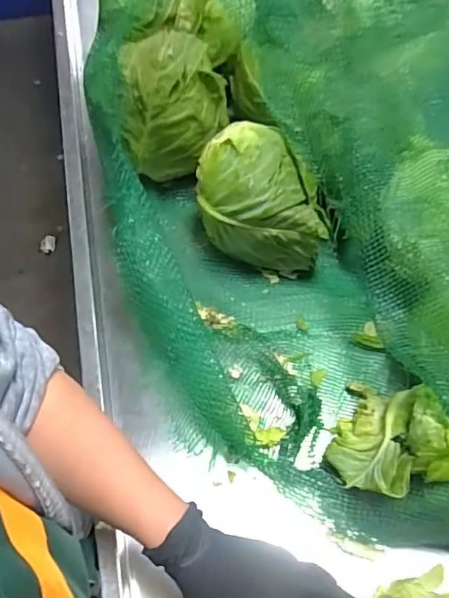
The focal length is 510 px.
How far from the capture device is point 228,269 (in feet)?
2.325

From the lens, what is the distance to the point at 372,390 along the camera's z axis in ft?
1.939

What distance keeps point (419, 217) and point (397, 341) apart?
5.61 inches

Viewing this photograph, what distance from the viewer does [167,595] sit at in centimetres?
52.7

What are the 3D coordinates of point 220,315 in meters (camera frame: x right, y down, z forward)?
(-0.004, 0.034, 0.657)

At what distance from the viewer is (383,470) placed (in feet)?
1.530

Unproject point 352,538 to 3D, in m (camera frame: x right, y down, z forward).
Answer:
(0.137, 0.259, 0.493)

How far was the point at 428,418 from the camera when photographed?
0.467 metres

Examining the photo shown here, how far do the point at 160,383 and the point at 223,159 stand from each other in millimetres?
266

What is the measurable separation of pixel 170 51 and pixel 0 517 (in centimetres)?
58.6

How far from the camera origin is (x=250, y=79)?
76.3cm

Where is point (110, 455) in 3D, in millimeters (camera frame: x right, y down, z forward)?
(-83, 119, 358)

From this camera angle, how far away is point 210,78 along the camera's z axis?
2.310 feet

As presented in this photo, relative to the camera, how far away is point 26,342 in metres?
0.364

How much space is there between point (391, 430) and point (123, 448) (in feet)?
0.956

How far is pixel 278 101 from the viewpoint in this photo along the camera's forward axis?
727mm
